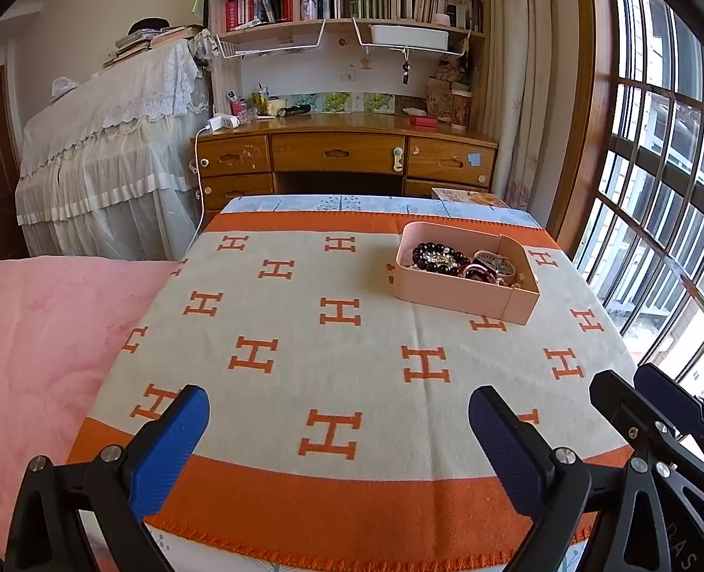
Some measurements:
Question: Depth estimate for the surface at (348, 425), please.
Answer: The camera is 24.2 cm from the surface at (348, 425).

Question: between the surface at (393, 517) and the surface at (173, 353) which is further from camera
Answer: The surface at (173, 353), by depth.

Question: Can you tell me which is farther away, the surface at (397, 190) or the surface at (304, 387)?
Answer: It's the surface at (397, 190).

Question: How far from the camera would you say the surface at (250, 139) is?
Answer: It's 101.9 cm away.

Question: For this image, determine the depth of the surface at (536, 76).
Answer: 72.5 cm.

Question: Distance from the surface at (536, 76) to the surface at (250, 139)?
Answer: Close to 105.8 cm.

Question: The surface at (348, 425) from the surface at (304, 387), distance?
Answer: I'd say 5.6 cm.

